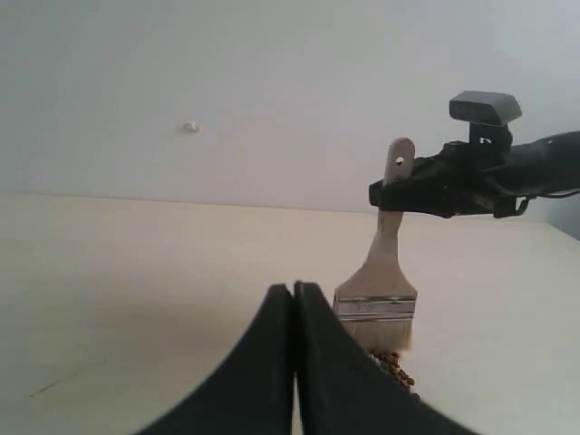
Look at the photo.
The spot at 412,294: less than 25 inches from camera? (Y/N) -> Y
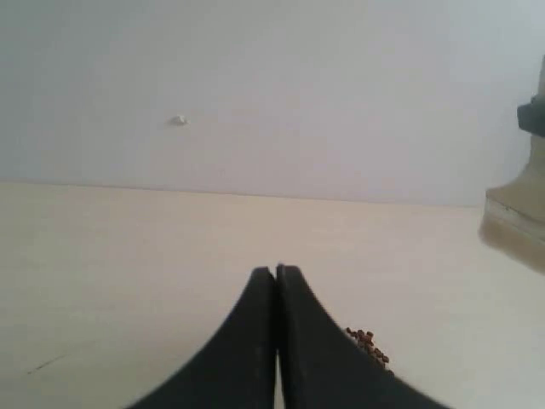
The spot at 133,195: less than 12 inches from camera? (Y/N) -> N
